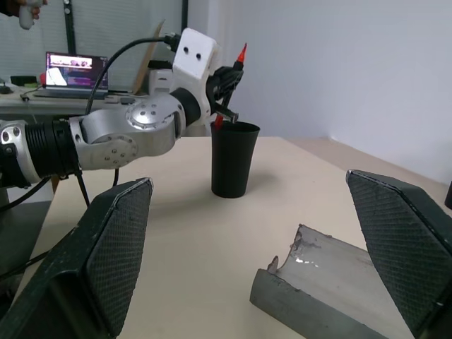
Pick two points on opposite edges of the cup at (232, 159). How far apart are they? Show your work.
Actual span ~ 6.1 cm
Edge pixels: (212, 155), (250, 163)
Apparent span = sqrt((250 - 212)**2 + (163 - 155)**2) = 39 px
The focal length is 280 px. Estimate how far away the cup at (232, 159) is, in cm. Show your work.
Depth = focal length * actual span / apparent span = 280 * 6.1 / 39 = 43.8 cm
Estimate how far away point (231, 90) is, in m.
0.393
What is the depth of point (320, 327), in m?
0.224
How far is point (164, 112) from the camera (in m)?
0.316
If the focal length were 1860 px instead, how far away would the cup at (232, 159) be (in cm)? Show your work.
Depth = focal length * actual span / apparent span = 1860 * 6.1 / 39 = 290.9 cm
